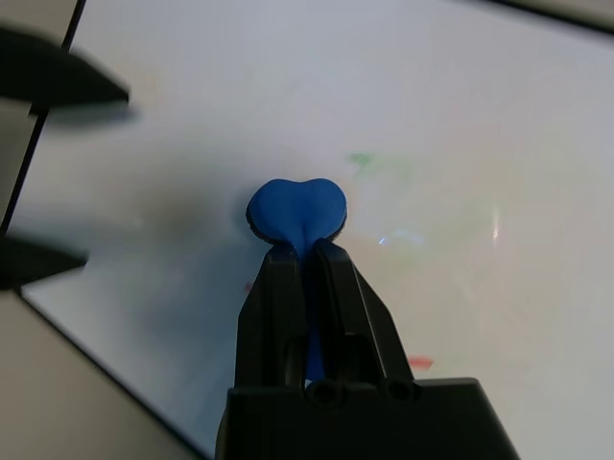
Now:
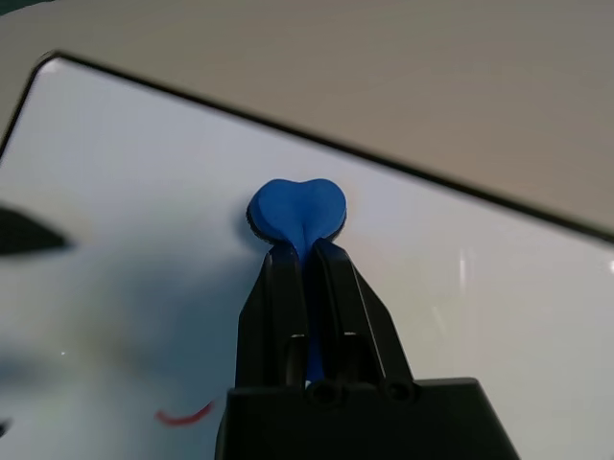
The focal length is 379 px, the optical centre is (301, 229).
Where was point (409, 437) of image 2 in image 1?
on the gripper
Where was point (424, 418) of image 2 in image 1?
on the gripper
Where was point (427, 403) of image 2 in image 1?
on the gripper
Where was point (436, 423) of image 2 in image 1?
on the gripper
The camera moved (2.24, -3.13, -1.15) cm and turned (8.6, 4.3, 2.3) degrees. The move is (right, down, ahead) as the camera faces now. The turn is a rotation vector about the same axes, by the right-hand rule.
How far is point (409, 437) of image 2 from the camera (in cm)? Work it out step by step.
Match in image 1: it moves with the camera, so can't triangulate
Depth by eye ≈ 6.0 cm
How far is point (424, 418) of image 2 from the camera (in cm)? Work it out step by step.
Match in image 1: it moves with the camera, so can't triangulate
Depth by eye ≈ 6.2 cm
